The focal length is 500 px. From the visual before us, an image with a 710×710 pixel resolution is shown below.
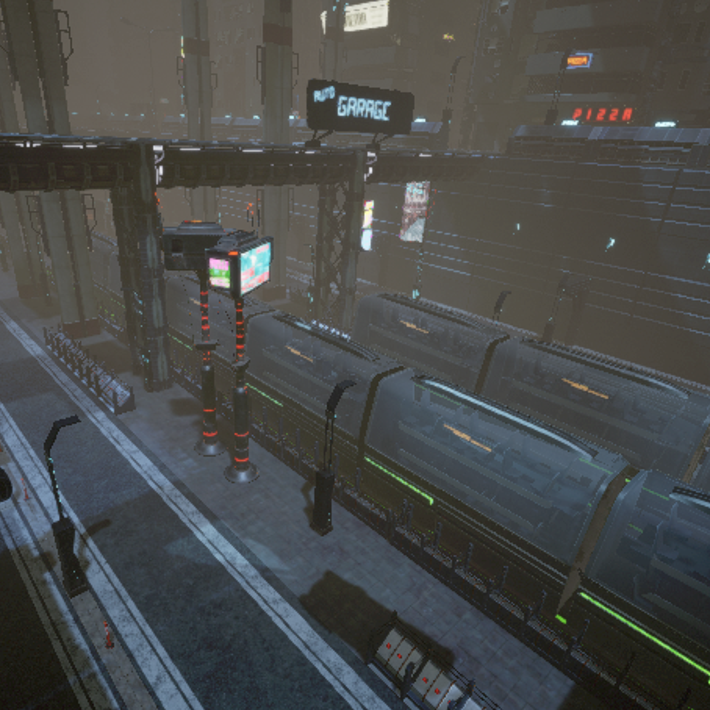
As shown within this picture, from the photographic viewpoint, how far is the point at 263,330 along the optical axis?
2443 cm

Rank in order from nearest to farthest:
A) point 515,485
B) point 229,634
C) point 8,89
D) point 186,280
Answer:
point 229,634 → point 515,485 → point 186,280 → point 8,89

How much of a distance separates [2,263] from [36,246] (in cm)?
1031

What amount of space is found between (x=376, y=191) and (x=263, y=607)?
131ft

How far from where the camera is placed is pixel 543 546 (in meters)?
15.0

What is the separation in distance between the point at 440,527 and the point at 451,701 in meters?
5.94

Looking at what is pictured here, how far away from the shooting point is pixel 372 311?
28792mm

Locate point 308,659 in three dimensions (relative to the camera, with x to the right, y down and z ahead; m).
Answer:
(-1.26, 8.21, 12.98)

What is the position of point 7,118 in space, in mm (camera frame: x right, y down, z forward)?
(-23965, -16217, 33429)

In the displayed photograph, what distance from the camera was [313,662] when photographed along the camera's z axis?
1291 centimetres

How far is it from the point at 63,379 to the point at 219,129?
154ft

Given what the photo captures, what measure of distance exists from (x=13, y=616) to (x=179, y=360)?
18287 mm

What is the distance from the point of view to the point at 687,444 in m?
24.3

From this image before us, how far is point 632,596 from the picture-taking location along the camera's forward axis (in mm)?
13864

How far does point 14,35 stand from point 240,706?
3125cm

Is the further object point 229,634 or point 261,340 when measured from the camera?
point 261,340

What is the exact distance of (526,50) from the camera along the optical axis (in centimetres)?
4809

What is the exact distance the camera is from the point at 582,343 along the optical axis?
37.5 metres

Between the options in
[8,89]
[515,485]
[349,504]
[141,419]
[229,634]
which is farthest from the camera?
[8,89]

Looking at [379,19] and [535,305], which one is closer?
[535,305]

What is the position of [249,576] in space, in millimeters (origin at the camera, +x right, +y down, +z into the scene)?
(-3375, 7049, 15294)

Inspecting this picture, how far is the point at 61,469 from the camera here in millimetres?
19119

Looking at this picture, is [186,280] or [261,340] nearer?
[261,340]
